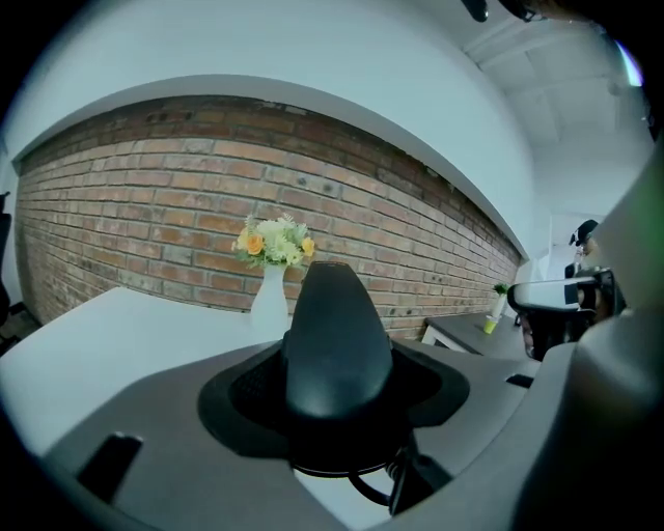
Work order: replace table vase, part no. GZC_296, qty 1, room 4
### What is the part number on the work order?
GZC_296

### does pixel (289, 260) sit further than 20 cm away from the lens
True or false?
True

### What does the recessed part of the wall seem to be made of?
Brick

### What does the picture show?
A fisheye view past a dark gripper part shows a white table with a vase of yellow and white flowers, in front of a wall with a long recessed section, and a darker table with a small potted plant to the right.

